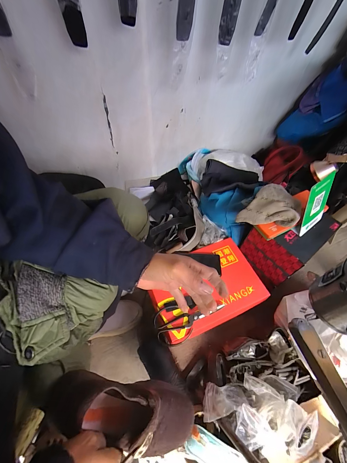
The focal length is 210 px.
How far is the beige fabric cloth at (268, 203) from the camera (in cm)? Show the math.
Edges: (237, 213), (300, 216)
True span ≈ 17.4 cm
Span in pixels = √((300 − 237)² + (216 − 213)²) = 63 px
Distance = focal length × true span ÷ span in pixels = 210 × 17.4 ÷ 63 = 58.0 cm
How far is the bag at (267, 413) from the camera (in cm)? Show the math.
Edges: (206, 384), (312, 449)
True span ≈ 27.1 cm
Span in pixels = √((312 − 206)² + (449 − 384)²) = 124 px
Distance = focal length × true span ÷ span in pixels = 210 × 27.1 ÷ 124 = 45.9 cm
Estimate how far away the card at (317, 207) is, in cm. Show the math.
Edges: (335, 170), (299, 236)
True span ≈ 20.2 cm
Span in pixels = √((335 − 299)² + (236 − 170)²) = 75 px
Distance = focal length × true span ÷ span in pixels = 210 × 20.2 ÷ 75 = 56.6 cm
